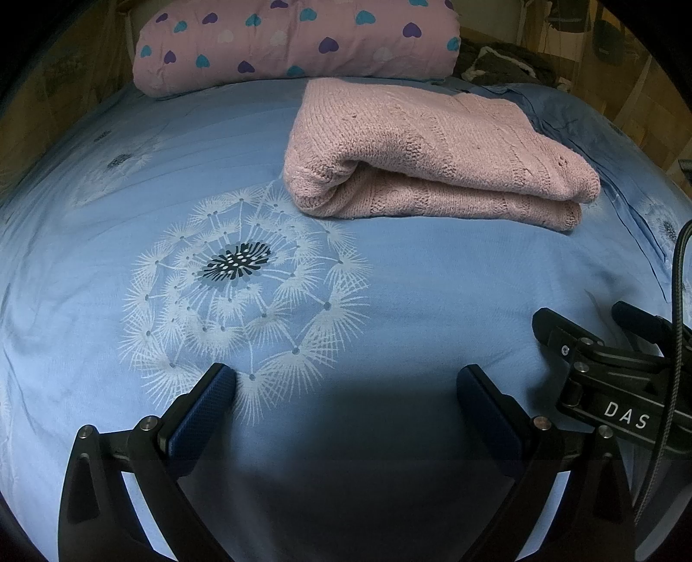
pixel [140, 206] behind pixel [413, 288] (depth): 0.035 meters
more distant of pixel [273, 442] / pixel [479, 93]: pixel [479, 93]
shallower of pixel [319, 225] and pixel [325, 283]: pixel [325, 283]
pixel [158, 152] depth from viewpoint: 0.223 meters
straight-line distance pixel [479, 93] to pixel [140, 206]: 0.731 meters
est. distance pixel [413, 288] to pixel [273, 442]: 0.091 meters
